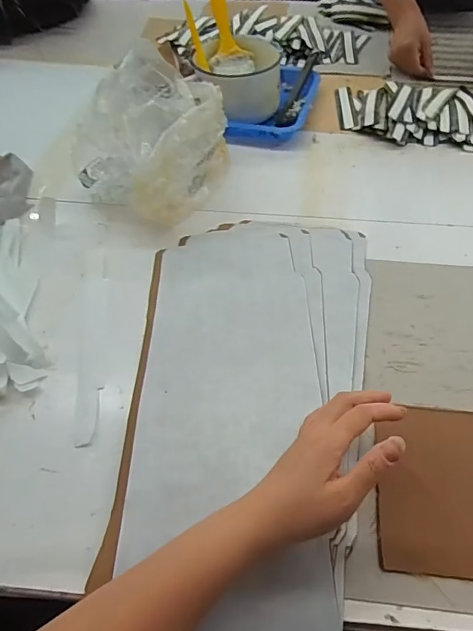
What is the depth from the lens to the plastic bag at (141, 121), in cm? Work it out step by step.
Opposite edges: (181, 74), (95, 201)
True span across the view: about 20.7 cm
Span in pixels = sqrt((181 - 95)^2 + (201 - 74)^2) = 153 px
Focal length: about 410 px
Depth = focal length * true span / span in pixels = 410 * 20.7 / 153 = 55.5 cm
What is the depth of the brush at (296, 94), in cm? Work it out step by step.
Opposite edges: (313, 53), (279, 126)
True span across the view: about 14.3 cm
Span in pixels = sqrt((313 - 279)^2 + (126 - 53)^2) = 81 px
Depth = focal length * true span / span in pixels = 410 * 14.3 / 81 = 72.4 cm
